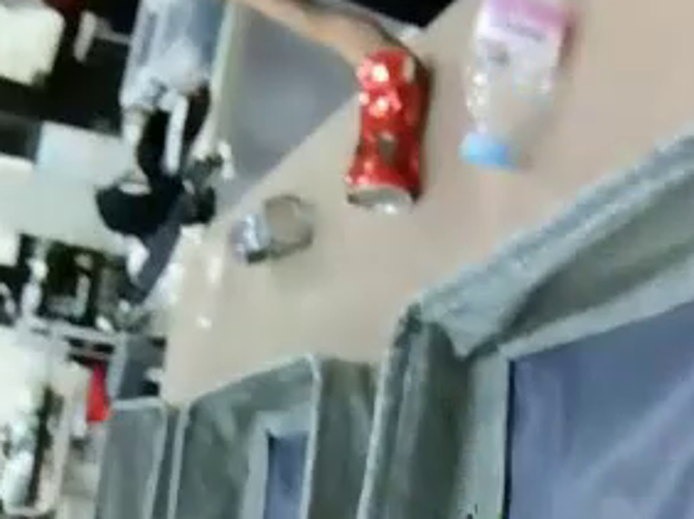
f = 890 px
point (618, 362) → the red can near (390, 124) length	0.32 m
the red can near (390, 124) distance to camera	0.70 m
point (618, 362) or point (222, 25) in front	Point (618, 362)
